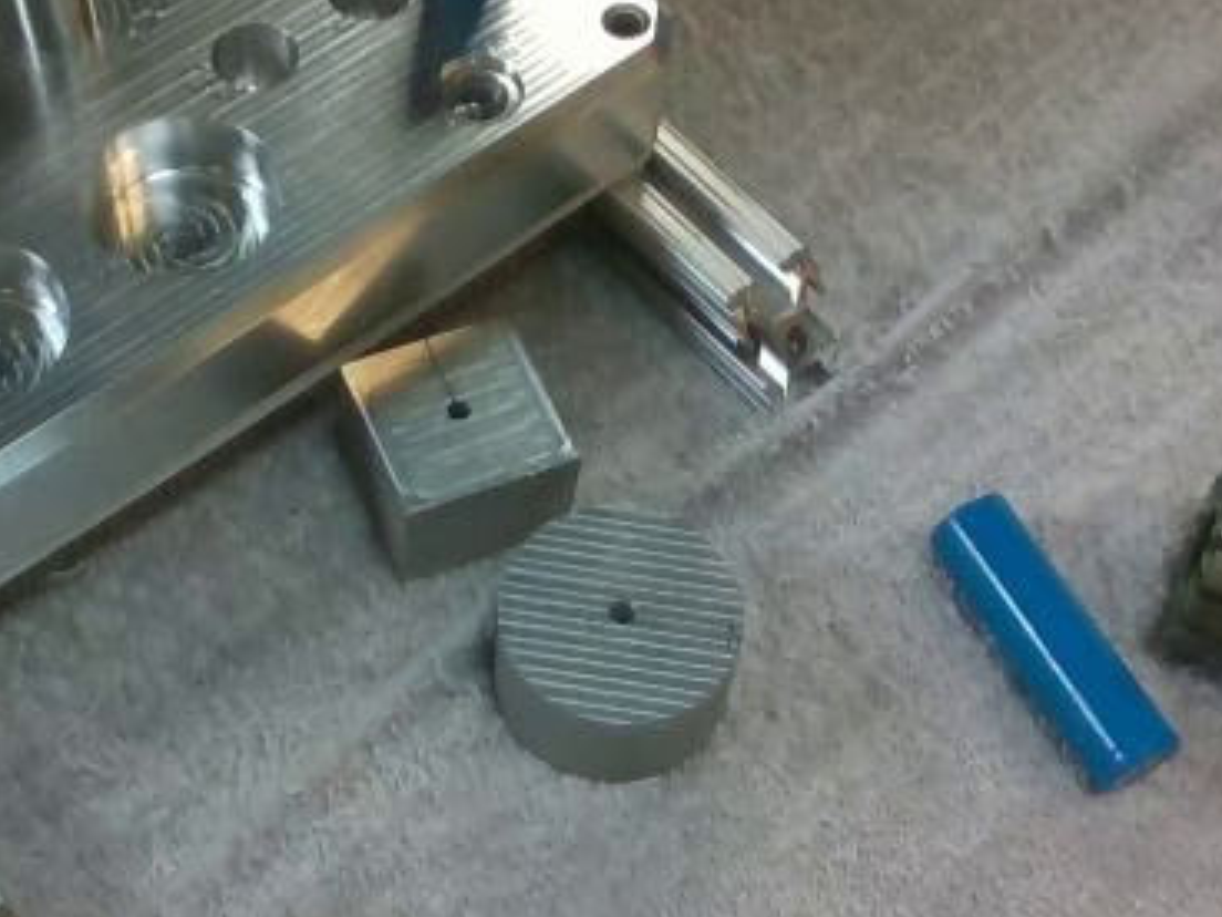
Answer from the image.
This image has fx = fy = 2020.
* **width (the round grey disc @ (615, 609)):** 4.7 cm
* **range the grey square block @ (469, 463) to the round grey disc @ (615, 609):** 4.3 cm
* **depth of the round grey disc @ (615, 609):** 40.2 cm
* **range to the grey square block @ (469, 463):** 41.4 cm
